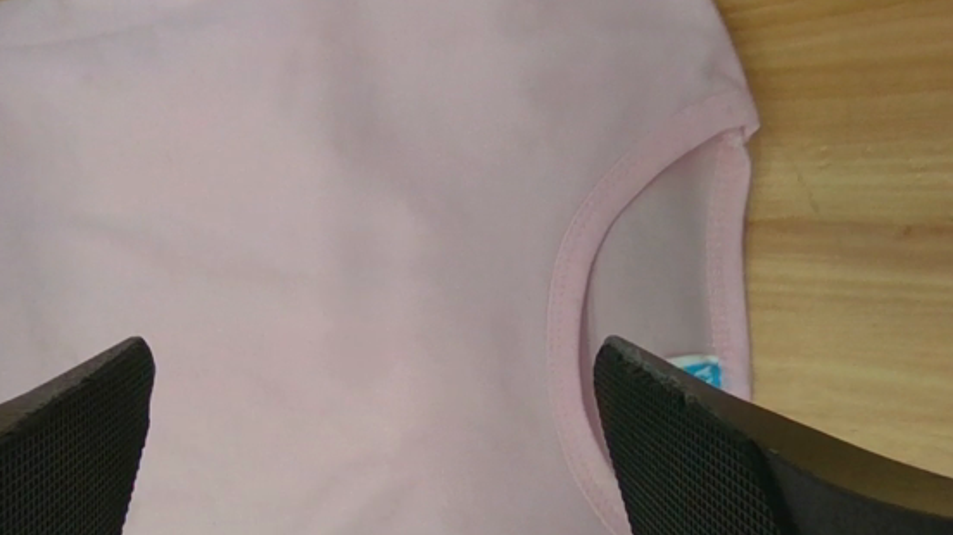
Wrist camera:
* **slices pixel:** not in frame
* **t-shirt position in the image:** (223,156)
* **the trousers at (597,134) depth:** not in the image
